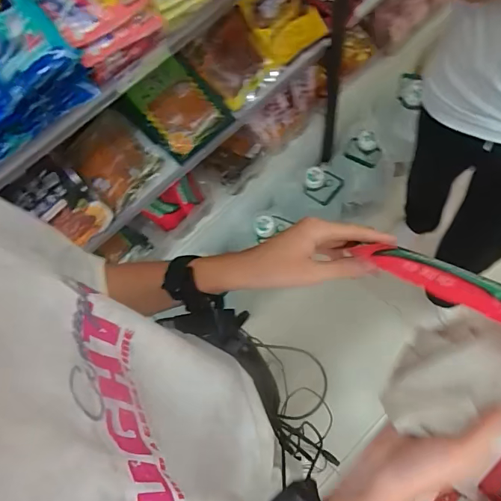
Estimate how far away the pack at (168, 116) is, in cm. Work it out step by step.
Edge pixels: (144, 77), (207, 143)
Actual size ≈ 21.3 cm
Size in pixels = √((207 − 144)² + (143 − 77)²) = 91 px
Focal length ≈ 420 px
Depth = focal length × actual size ÷ size in pixels = 420 × 21.3 ÷ 91 = 98.3 cm
